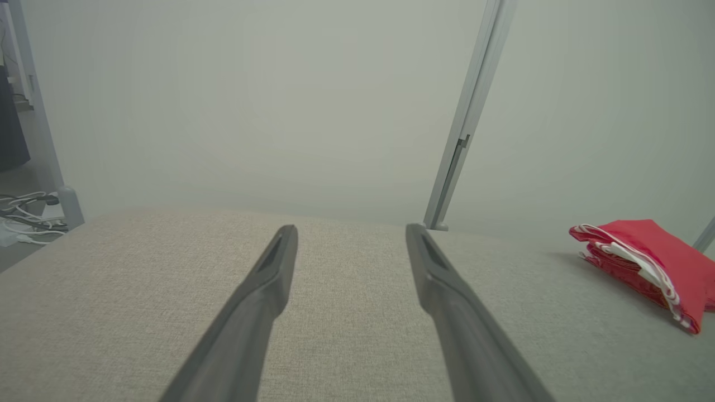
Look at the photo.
the garment @ [653, 262] range from camera: 0.348 metres
the spot at [356, 20] range from camera: 0.572 metres
the spot at [495, 49] range from camera: 0.613 metres
the spot at [596, 22] range from camera: 0.618 metres
the spot at [359, 295] range from camera: 0.287 metres
the spot at [344, 210] range from camera: 0.740 metres
the spot at [76, 231] z distance from camera: 0.332 metres
